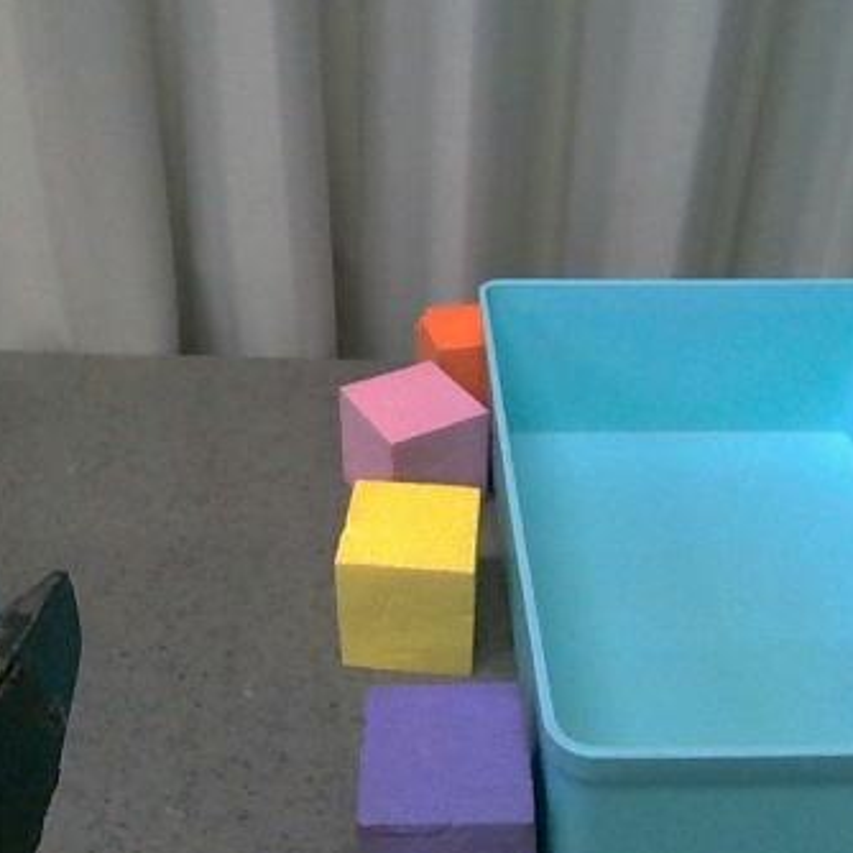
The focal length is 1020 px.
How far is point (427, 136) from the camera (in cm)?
66.1
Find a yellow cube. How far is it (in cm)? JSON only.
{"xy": [404, 563], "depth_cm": 43.0}
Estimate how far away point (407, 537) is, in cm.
44.5
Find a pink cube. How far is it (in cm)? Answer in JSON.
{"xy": [409, 425], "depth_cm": 52.6}
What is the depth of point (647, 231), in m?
0.68
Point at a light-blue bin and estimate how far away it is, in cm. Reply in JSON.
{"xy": [739, 473], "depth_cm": 59.0}
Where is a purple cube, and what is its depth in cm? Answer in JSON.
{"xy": [445, 787], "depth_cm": 34.1}
